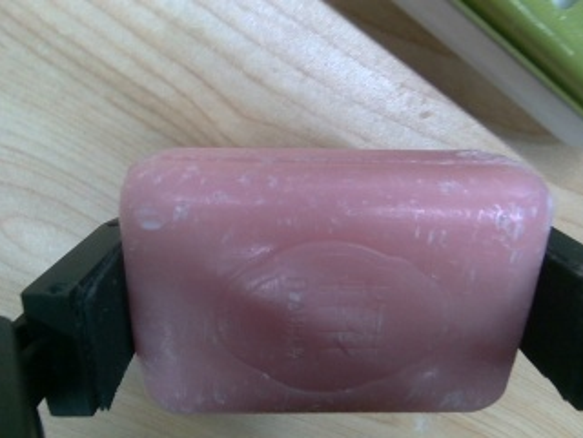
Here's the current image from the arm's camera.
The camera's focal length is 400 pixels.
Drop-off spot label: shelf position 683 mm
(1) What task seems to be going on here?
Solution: The gripper seems to be picking up or moving a bar of soap.
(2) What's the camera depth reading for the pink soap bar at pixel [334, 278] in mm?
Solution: approx. 69 mm
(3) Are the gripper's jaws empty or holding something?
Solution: The jaws are holding something between them.
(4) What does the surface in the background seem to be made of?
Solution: It seems to be made of light wood or a wood-look material.
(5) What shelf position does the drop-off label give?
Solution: The label gives a shelf position of 683 mm.
